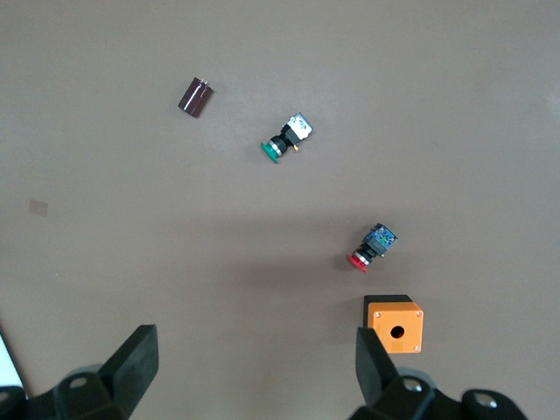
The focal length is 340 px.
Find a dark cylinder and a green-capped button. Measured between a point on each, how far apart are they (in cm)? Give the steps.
Dark cylinder: at (196, 96), depth: about 50.3 cm
Green-capped button: at (288, 138), depth: about 51.3 cm
Difference across the image: about 15.0 cm
Depth difference = 51.3 - 50.3 = 1.0 cm
Straight-line distance = sqrt(difference across the image^2 + depth difference^2) = sqrt(15.0^2 + 1.0^2) = 15.0 cm
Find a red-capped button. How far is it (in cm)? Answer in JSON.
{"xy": [371, 247], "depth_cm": 54.0}
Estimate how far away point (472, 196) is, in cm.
55.1
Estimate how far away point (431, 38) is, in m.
0.51
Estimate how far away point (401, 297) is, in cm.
57.4
